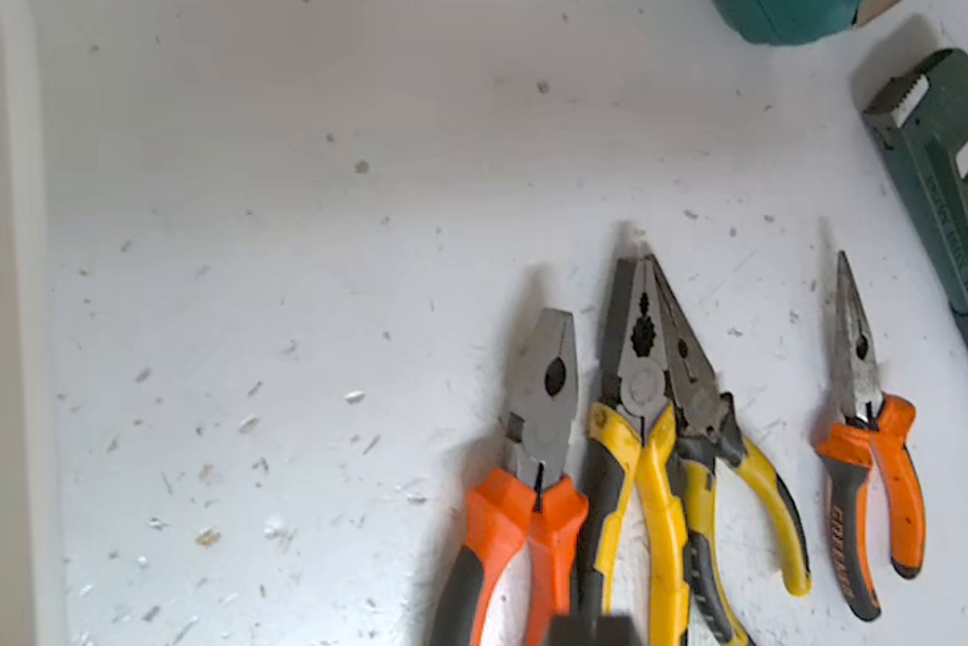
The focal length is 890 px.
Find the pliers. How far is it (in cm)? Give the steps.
Location: (524, 507)
Edges: (465, 510), (574, 543)
Size in the image = √((574 - 465)² + (543 - 510)²) = 114 px
Physical size ≈ 4.0 cm
Depth = focal length × physical size / size in the image = 890 × 4.0 / 114 = 31.2 cm
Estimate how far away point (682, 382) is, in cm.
34.5
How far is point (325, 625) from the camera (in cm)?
28.4
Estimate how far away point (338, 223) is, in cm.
27.5
